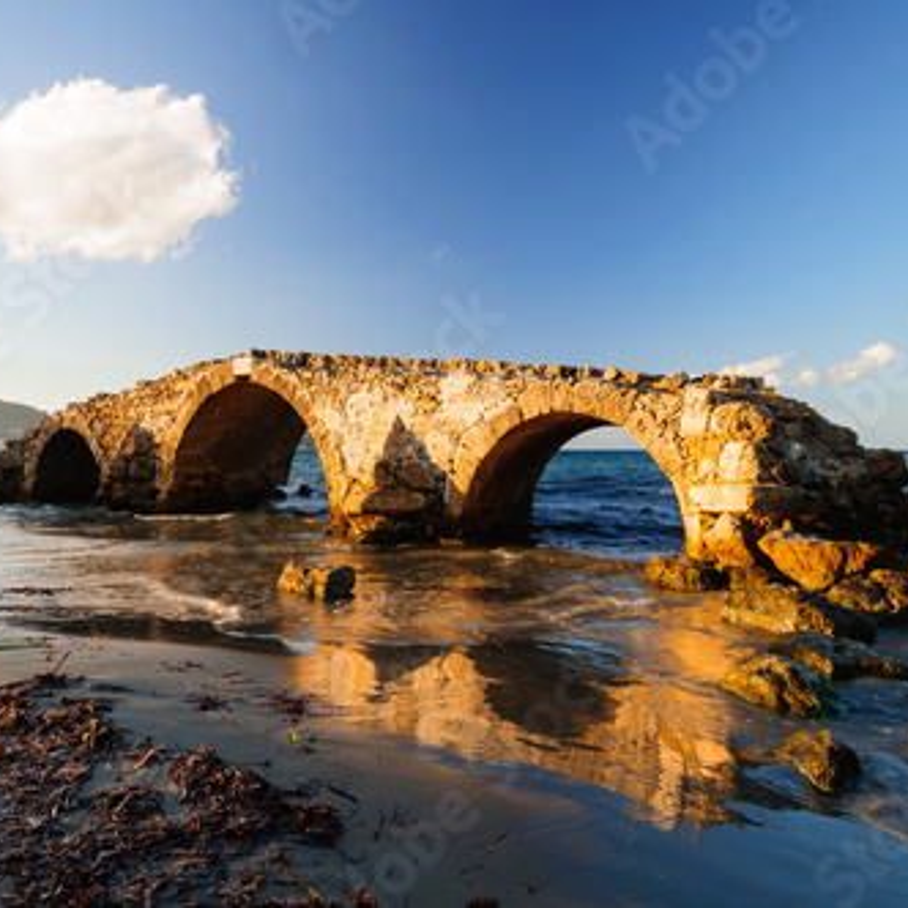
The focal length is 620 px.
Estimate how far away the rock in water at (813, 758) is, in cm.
268.8
